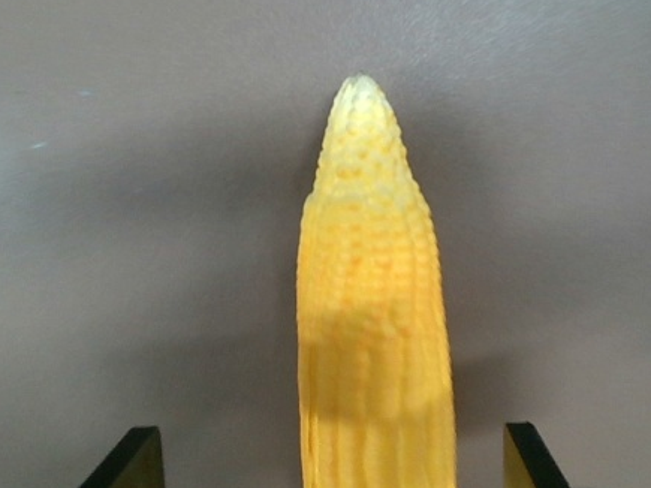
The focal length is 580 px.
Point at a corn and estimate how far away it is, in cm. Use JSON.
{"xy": [377, 433], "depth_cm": 15.3}
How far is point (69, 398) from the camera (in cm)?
20.4
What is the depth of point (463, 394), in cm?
20.0
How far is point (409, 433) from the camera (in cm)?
15.4
